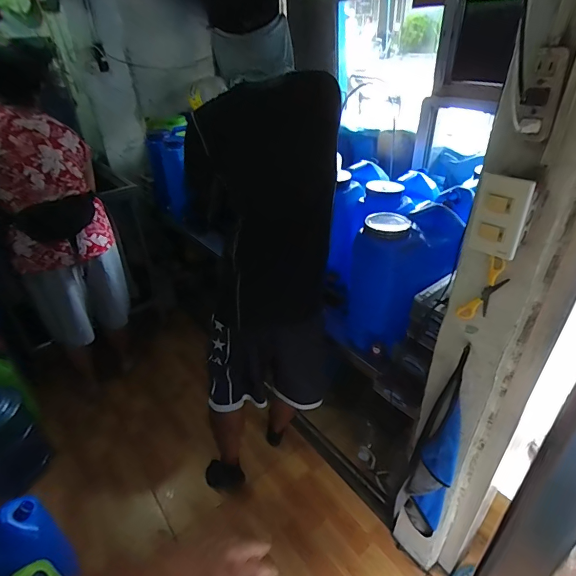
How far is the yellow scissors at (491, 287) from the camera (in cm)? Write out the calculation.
Opposite edges: (505, 260), (466, 320)
Physical size across the line of sight ≈ 13.1 cm
Apparent size = √((505 − 466)² + (320 − 260)²) = 72 px
Focal length ≈ 390 px
Depth = focal length × physical size ÷ apparent size = 390 × 13.1 ÷ 72 = 71.0 cm
